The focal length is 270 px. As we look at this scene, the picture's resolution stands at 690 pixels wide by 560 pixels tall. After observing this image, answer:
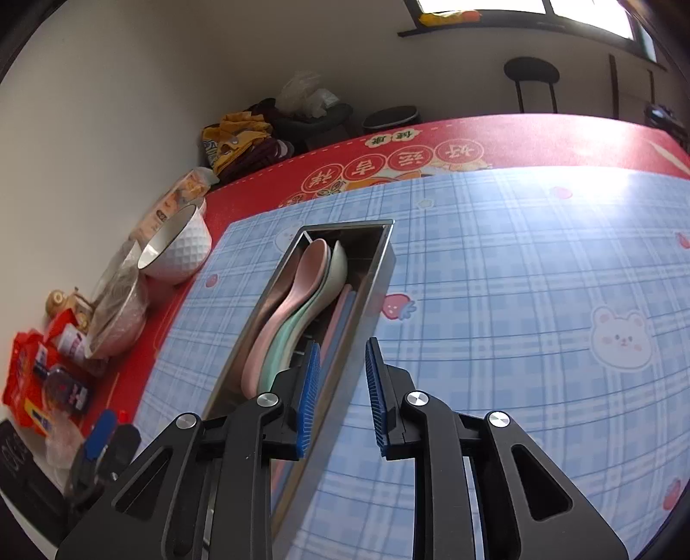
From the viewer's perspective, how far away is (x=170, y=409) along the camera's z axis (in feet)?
0.76

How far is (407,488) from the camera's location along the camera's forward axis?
0.397 feet

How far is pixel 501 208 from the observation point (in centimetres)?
22.1

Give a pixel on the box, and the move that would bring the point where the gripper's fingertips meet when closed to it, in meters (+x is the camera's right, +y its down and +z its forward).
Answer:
[378,262], offset (0.026, -0.053, 0.056)

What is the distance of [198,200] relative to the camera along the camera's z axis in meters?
0.54

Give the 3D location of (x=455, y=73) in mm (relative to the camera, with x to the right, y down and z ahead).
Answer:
(467, -866, 744)

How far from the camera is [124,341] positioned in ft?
1.04

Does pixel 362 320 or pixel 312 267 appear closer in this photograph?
pixel 362 320

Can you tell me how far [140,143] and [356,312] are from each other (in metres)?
0.90

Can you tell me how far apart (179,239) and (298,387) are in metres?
0.35

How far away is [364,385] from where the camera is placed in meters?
0.18

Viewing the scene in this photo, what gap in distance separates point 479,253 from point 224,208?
500 millimetres

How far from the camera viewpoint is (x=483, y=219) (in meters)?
0.22

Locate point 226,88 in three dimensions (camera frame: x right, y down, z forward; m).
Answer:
(-0.514, -0.893, 0.873)

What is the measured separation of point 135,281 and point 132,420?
8.40 inches

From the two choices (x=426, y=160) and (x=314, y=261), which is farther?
(x=426, y=160)

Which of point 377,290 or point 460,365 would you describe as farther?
point 377,290

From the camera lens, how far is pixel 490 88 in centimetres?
74.0
